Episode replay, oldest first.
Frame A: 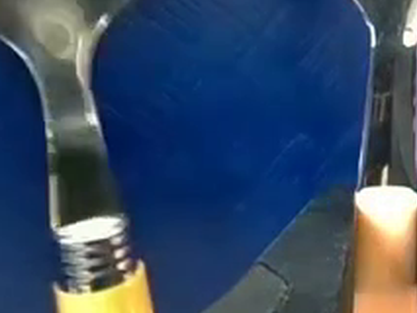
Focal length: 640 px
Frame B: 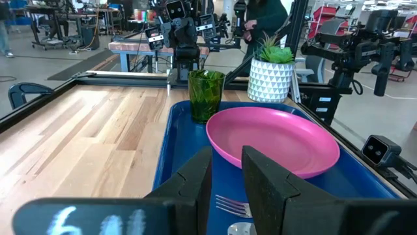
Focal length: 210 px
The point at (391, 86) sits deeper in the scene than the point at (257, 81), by 324.9 centimetres.
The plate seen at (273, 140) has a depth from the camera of 45.1 centimetres.
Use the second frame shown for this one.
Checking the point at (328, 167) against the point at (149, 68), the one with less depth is the point at (328, 167).
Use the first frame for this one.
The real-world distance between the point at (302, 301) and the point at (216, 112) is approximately 4.9 centimetres.
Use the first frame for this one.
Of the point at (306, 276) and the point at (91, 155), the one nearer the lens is the point at (306, 276).
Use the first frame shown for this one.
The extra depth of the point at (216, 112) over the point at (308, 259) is 3.2 centimetres.
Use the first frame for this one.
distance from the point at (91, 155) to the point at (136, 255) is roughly 1.9 centimetres
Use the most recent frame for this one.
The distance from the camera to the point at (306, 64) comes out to 222.1 centimetres.
